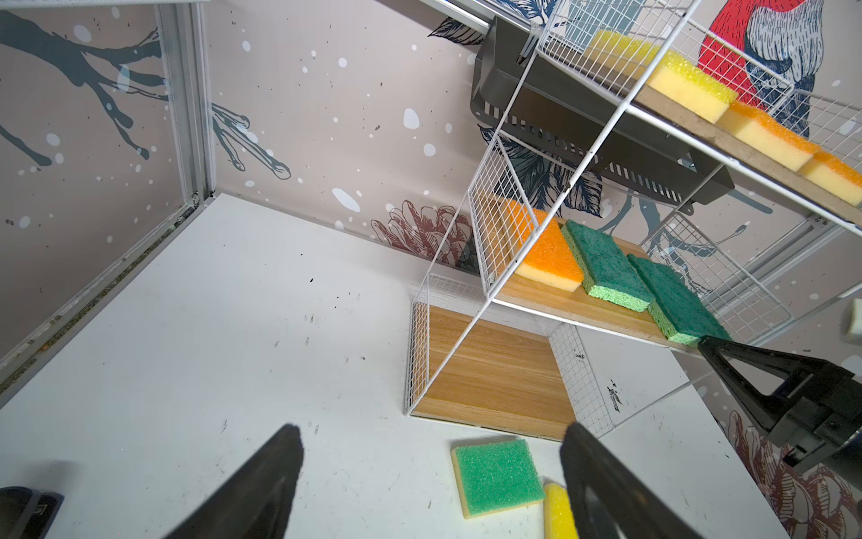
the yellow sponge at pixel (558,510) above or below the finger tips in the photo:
Below.
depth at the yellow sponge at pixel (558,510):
15.5 in.
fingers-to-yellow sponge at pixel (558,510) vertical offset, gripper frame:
Down 14.1 in.
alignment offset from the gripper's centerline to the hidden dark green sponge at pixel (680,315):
Right 10.8 in and down 4.2 in.
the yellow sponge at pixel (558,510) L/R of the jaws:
Right.
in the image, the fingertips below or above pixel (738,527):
Above.
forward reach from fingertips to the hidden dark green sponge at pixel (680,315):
8.0 in.
